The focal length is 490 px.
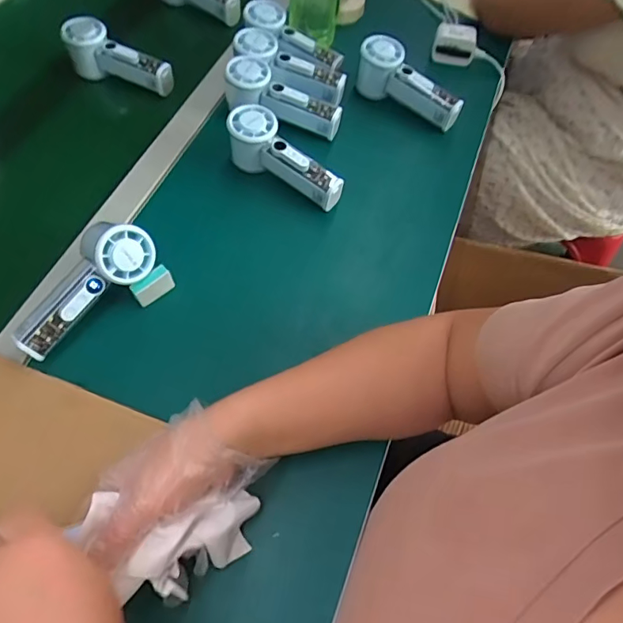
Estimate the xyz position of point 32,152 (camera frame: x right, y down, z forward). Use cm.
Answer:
(-71.7, -40.7, 124.5)

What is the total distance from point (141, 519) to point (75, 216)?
1.27 meters

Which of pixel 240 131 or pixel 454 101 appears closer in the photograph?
pixel 240 131

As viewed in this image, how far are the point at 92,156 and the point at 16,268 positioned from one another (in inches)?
15.41

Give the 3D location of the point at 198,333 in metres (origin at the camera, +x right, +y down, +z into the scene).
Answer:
(-0.183, 0.035, 0.783)

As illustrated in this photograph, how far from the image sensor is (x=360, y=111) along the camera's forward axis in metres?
0.64

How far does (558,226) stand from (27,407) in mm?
885

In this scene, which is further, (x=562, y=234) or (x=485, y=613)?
(x=562, y=234)

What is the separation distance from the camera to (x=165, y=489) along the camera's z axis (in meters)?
0.32

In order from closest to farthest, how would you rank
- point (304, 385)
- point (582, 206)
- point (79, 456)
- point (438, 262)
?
point (304, 385) → point (79, 456) → point (438, 262) → point (582, 206)

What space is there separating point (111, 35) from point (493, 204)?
0.68m

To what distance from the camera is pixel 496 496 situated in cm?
24.1

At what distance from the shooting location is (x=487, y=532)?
233mm

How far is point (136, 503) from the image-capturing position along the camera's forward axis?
0.32 m

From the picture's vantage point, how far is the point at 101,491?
1.105 feet

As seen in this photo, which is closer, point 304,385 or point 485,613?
point 485,613

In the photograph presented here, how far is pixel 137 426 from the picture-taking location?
43.2 centimetres

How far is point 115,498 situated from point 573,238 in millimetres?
916

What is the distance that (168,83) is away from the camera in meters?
0.65

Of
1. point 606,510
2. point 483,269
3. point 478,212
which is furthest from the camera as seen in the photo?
point 483,269

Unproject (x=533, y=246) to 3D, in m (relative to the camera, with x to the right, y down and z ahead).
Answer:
(0.451, -0.133, 0.988)

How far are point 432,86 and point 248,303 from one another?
38.6 centimetres

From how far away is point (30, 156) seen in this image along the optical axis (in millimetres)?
1255
